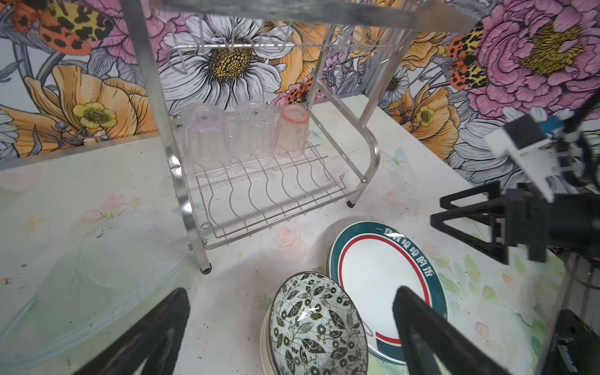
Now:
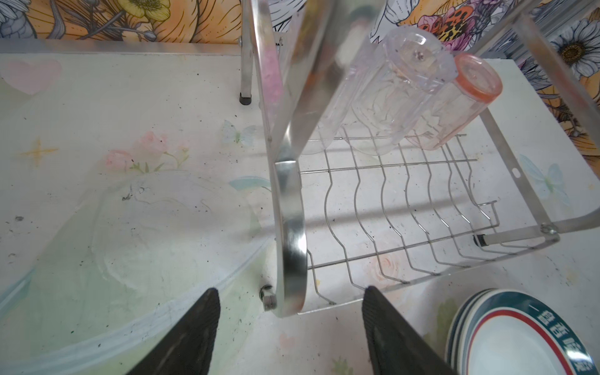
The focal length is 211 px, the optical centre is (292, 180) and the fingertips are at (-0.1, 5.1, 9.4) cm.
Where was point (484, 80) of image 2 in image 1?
[300, 114]
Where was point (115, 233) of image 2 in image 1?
[94, 258]
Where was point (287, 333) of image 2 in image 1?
[223, 288]
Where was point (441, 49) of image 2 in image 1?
[266, 107]
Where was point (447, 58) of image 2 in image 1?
[268, 110]
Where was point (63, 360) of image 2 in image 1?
[66, 340]
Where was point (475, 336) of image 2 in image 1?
[344, 255]
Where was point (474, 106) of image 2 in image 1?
[296, 127]
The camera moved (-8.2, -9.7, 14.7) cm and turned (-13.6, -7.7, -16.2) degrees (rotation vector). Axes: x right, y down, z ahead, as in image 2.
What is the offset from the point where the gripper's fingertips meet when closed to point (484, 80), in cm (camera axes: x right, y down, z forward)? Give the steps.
Match in image 1: (300, 114)
Lens distortion: small
With the camera's turn undone = (300, 114) rotated by (13.6, 7.7, 16.2) degrees = (359, 62)
Parallax in x = 359 - 484 = -125 px
Pixels from centre = 359 - 292 = 67 px
Depth = (focal length * move right - pixels from centre * move ahead) / parallax = (211 * (-8.2) - 67 * 14.7) / (-125) = (-1730.2 - 984.9) / (-125) = -2715.1 / (-125) = 21.7 cm
Right of the camera ~ 19.9 cm
Down from the camera ~ -9.7 cm
From the fingertips = (right, down, depth) - fingertips = (19.9, -9.7, 21.7) - (-0.1, 5.1, 9.4) = (20.0, -14.8, 12.3) cm
Between the fingers? no
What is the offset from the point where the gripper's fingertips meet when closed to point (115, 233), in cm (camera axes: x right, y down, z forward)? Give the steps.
Match in image 1: (94, 258)
Lens distortion: small
With the camera's turn undone = (94, 258) rotated by (13.6, 7.7, 16.2) degrees = (140, 154)
Parallax in y = 154 - 233 = -79 px
Pixels from centre = 154 - 180 = -26 px
Depth = (focal length * move down - pixels from centre * move ahead) / parallax = (211 * (-9.7) - (-26) * 14.7) / (-79) = (-2046.7 - (-382.2)) / (-79) = -1664.5 / (-79) = 21.1 cm
Right of the camera ~ -17.7 cm
Down from the camera ~ 5.0 cm
From the fingertips = (right, down, depth) - fingertips = (-17.7, 5.0, 21.1) - (-0.1, 5.1, 9.4) = (-17.6, -0.1, 11.7) cm
Between the fingers? no
